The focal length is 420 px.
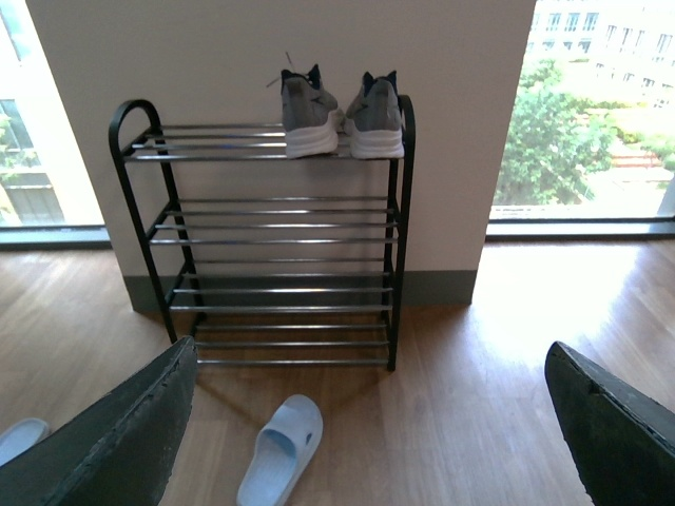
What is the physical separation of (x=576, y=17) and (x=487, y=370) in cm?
95.3

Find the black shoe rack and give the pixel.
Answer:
(275, 240)

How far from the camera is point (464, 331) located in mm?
1095

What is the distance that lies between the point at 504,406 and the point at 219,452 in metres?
0.602

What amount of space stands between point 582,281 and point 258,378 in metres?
1.008

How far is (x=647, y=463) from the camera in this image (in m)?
0.071

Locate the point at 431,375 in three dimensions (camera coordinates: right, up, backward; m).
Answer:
(0.218, -0.273, -0.972)

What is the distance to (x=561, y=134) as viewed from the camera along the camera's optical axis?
1.269m

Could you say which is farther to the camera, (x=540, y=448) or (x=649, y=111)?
(x=649, y=111)

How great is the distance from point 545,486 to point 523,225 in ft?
2.944

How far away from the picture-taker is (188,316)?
1083mm

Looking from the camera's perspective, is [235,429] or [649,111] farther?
[649,111]

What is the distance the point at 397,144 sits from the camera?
649 mm

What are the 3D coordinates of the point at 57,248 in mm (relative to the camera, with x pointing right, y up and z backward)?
(-949, 34, -1410)

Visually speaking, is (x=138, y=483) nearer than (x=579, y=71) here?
Yes

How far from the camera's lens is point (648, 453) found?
0.070 meters

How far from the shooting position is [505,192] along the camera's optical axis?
53.74 inches

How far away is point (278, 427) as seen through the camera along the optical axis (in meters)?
0.773
